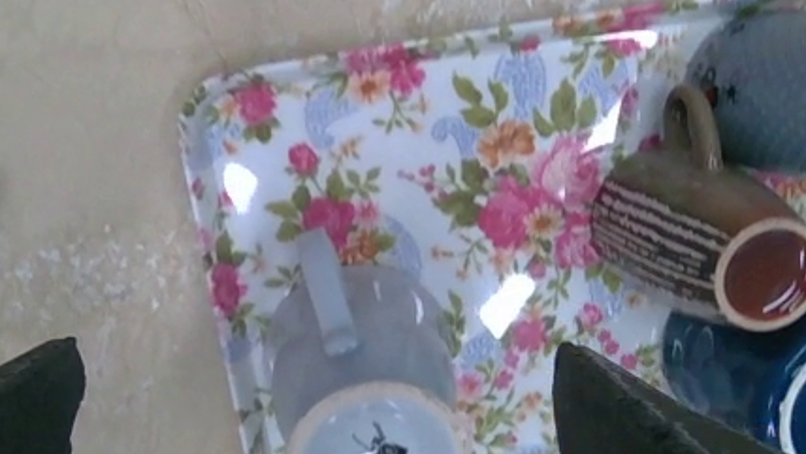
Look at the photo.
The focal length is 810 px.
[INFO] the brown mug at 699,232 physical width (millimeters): 56
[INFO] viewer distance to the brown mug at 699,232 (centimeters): 28.8
